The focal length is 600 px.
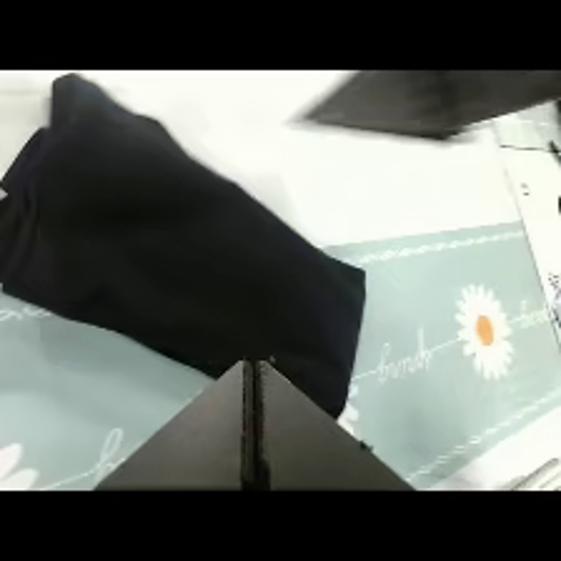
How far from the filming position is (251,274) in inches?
20.76

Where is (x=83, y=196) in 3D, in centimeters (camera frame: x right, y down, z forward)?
(-13.0, -6.9, 44.2)

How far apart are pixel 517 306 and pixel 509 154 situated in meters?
0.249

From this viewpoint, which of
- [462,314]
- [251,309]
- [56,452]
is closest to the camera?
[56,452]

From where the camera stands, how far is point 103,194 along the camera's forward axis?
0.452 m

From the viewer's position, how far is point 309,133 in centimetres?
62.2

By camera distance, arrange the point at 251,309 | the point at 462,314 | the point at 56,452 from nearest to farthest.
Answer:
the point at 56,452 → the point at 251,309 → the point at 462,314

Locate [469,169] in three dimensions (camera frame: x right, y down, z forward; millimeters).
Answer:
(281, -164, 812)

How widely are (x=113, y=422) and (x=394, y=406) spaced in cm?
30.1

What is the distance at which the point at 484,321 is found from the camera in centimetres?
74.3

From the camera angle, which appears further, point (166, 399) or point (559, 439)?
point (559, 439)

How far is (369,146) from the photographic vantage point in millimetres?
682

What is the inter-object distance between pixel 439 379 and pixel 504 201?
32.8 cm

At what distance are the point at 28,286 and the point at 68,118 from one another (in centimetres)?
13.2

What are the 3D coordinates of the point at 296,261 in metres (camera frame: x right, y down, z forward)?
(0.033, -0.027, 0.566)

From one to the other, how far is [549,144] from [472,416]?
55.3 cm

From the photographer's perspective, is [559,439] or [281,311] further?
[559,439]

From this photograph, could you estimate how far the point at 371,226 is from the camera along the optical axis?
650 mm

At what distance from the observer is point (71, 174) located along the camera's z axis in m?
0.437

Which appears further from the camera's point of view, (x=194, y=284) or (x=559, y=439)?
(x=559, y=439)

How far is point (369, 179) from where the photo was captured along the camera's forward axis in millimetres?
668

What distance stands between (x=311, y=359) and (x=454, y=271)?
272 mm

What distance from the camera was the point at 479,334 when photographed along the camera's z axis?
0.729 meters
